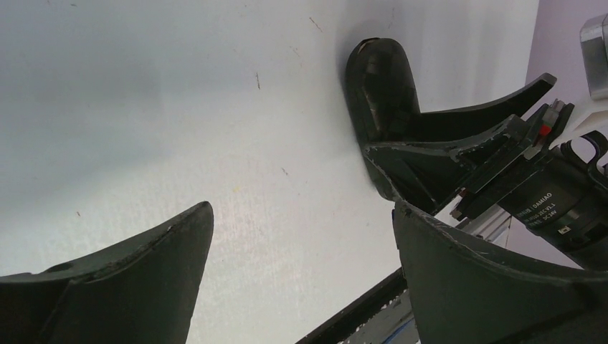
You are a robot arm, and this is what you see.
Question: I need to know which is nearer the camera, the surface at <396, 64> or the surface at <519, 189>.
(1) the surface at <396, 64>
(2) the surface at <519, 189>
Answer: (2)

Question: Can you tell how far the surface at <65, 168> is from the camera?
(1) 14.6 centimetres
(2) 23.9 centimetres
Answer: (1)

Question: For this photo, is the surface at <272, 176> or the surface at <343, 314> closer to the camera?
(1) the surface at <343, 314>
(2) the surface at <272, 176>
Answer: (2)

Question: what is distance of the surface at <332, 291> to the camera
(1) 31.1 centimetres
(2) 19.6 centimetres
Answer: (1)

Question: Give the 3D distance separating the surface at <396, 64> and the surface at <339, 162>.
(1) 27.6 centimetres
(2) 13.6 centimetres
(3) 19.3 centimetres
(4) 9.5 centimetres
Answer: (4)

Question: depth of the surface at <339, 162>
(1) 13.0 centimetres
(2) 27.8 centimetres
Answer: (2)

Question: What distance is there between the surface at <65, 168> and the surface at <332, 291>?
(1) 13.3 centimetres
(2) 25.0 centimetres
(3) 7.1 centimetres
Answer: (2)

